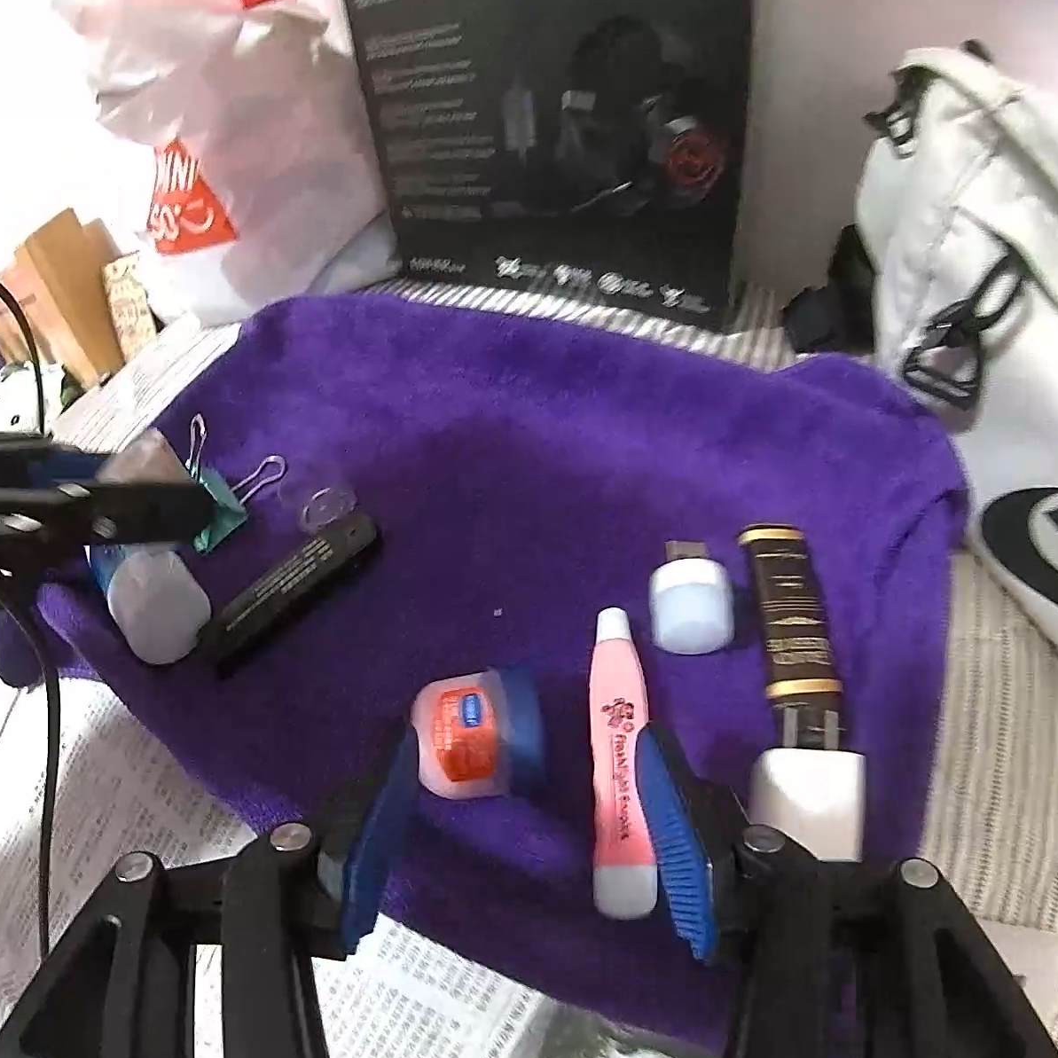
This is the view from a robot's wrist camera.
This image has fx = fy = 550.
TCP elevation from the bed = 24 mm.
